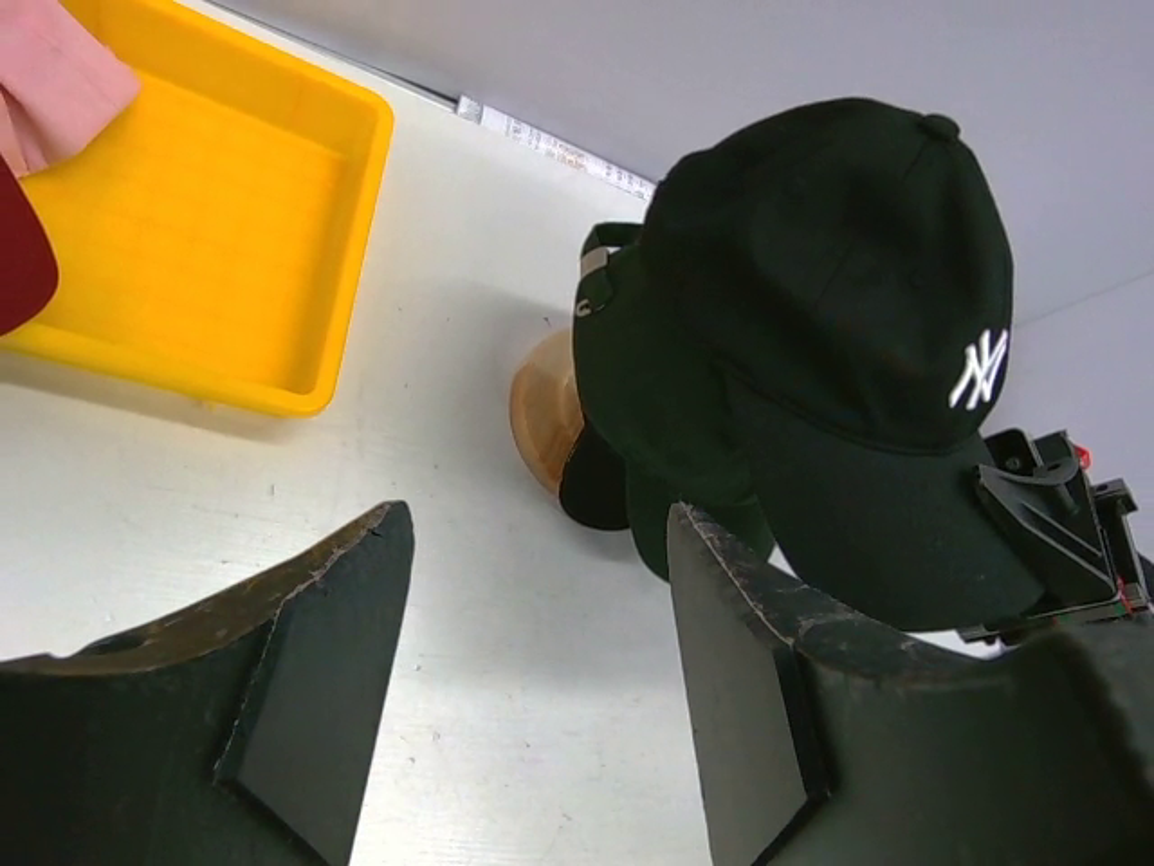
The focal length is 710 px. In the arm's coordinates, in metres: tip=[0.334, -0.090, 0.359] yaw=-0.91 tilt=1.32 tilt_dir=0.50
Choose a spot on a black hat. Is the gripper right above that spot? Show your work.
Black hat: pixel (826, 248)
Where the gripper would land: (261, 652)
Gap right in the picture ≈ 0.146 m
Gap up in the picture ≈ 0.144 m
Picture right, in the arm's axes = (cos(yaw), sin(yaw)) = (cos(-0.91), sin(-0.91)) = (0.614, -0.790)
Picture up, in the arm's axes = (-sin(yaw), cos(yaw)) = (0.790, 0.614)
Move = gap right * picture right + gap up * picture up = 0.146 * (0.614, -0.790) + 0.144 * (0.790, 0.614) = (0.203, -0.027) m
New position = tip + move = (0.334, -0.090) + (0.203, -0.027) = (0.537, -0.117) m
Distance to move = sqrt(0.203^2 + (-0.027)^2) = 0.205 m
Lined up (within 0.02 m)? 0.205 >= 0.02, so no
